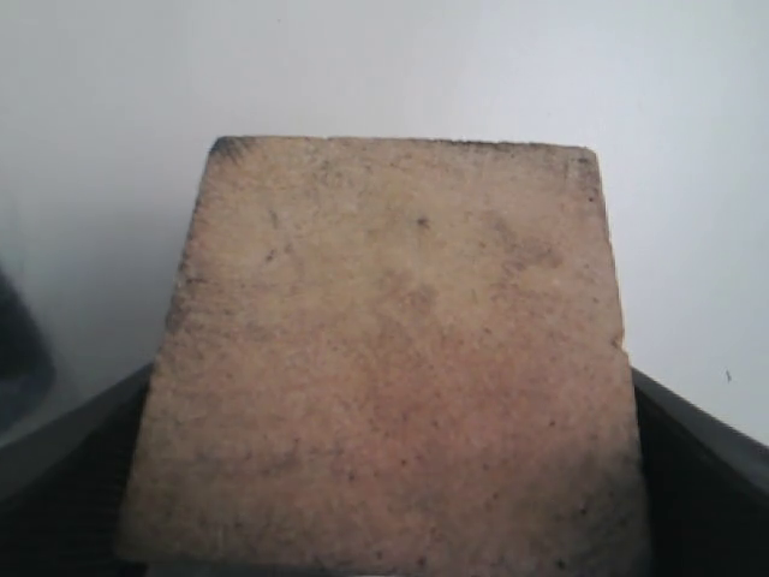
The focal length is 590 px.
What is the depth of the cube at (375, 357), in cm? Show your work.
Physical size ≈ 7.7 cm
Opposite edges: (158, 357), (627, 357)
Apparent size = 627 - 158 = 469 px
Depth = focal length × physical size / apparent size = 590 × 7.7 / 469 = 9.7 cm
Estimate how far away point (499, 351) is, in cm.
9.9
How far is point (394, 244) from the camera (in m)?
0.108
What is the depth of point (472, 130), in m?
0.219
